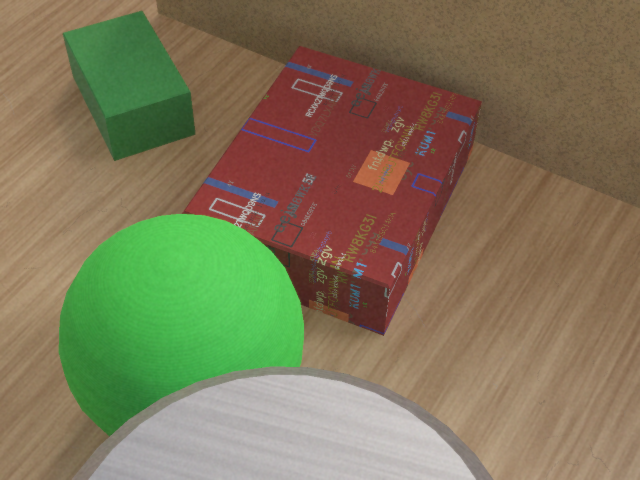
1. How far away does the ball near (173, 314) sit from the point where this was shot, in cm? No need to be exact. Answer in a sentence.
The distance from the camera to the ball near (173, 314) comes out to 23 cm.
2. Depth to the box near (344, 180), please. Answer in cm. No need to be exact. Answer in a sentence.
From the lens, the box near (344, 180) is about 30 cm away.
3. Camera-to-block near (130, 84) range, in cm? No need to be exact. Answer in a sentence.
Seen from the camera, the block near (130, 84) lies at a depth of 33 cm.
